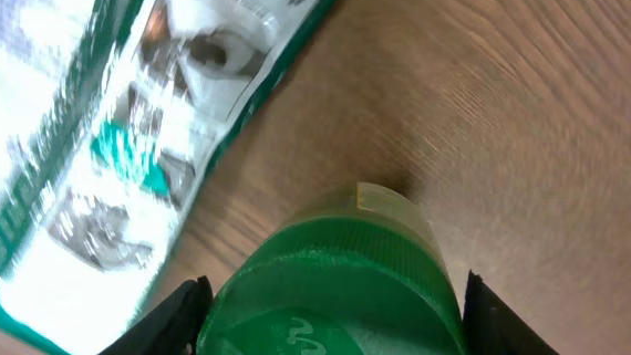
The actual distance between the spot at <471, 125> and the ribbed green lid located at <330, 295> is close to 0.119 m.
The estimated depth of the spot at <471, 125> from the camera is 0.163 m.
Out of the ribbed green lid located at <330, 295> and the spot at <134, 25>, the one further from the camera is the spot at <134, 25>.
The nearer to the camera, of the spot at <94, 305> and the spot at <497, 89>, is the spot at <497, 89>.
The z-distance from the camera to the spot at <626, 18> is 0.146 m.
